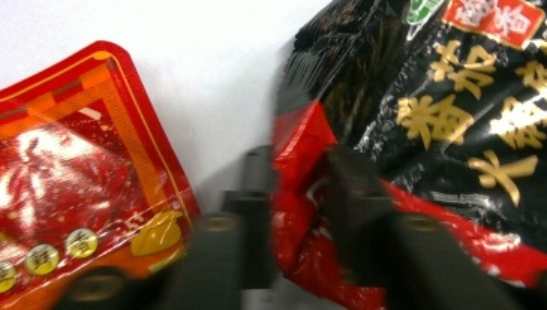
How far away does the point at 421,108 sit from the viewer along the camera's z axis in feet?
0.37

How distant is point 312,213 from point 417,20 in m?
0.09

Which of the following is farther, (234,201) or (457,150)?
(457,150)

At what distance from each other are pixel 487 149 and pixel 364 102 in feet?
0.14

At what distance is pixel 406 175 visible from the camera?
10.2 cm

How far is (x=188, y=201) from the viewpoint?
0.10m

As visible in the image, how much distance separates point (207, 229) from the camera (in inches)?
2.59

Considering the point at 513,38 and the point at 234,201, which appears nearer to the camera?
the point at 234,201

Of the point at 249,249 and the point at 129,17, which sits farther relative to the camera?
the point at 129,17

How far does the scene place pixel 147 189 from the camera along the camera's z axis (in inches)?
3.91

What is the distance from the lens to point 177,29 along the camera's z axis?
13.8 centimetres

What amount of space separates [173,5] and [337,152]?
104mm

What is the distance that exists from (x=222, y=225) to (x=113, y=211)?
0.05 m

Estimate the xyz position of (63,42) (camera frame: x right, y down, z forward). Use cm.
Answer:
(-8.6, -4.6, 13.2)

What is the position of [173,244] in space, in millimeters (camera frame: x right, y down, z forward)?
(-30, 27, 96)

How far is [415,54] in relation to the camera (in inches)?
4.72

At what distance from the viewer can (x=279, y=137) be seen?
88 millimetres

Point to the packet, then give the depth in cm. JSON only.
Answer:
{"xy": [462, 111], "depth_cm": 11.2}
